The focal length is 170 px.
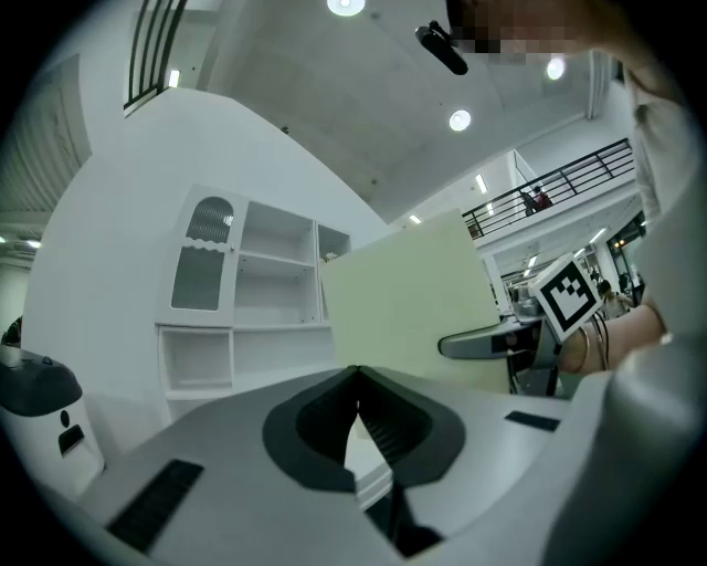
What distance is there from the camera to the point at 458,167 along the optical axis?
3.95 m

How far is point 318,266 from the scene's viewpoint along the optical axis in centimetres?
87.6

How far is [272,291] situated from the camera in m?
0.89

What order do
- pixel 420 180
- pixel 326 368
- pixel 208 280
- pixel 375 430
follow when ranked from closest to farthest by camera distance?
pixel 375 430, pixel 208 280, pixel 326 368, pixel 420 180

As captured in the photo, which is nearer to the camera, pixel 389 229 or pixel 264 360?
pixel 264 360

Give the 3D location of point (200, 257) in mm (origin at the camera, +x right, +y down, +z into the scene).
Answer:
(-589, -101, 505)

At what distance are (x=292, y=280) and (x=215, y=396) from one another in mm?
716

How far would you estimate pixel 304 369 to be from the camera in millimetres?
869

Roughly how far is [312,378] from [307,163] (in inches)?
75.83

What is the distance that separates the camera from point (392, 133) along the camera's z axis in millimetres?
3332

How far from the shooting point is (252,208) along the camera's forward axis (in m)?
0.75

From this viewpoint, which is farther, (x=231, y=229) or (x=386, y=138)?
(x=386, y=138)

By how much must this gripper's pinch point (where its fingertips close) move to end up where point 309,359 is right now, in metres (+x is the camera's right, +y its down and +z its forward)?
(-0.264, 0.397, 0.801)

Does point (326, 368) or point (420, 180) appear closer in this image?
point (326, 368)

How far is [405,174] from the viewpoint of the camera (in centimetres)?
437.4

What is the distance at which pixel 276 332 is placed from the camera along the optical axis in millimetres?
843

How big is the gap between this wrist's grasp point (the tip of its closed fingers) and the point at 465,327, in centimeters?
15.2

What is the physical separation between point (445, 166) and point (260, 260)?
562.1 cm

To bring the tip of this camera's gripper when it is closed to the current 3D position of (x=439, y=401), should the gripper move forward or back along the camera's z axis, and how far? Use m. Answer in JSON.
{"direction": "back", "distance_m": 0.049}

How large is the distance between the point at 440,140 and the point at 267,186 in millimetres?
4785

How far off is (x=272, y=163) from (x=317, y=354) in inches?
60.59

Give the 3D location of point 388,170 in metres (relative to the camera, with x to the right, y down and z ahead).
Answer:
(1.031, -3.340, 4.346)

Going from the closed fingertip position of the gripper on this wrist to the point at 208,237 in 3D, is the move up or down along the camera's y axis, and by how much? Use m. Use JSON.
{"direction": "up", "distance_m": 0.241}

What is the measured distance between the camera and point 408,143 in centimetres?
356.8

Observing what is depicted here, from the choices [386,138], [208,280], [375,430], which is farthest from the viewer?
[386,138]

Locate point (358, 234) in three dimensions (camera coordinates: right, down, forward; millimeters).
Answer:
(49, -479, 1611)

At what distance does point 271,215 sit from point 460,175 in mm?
5940
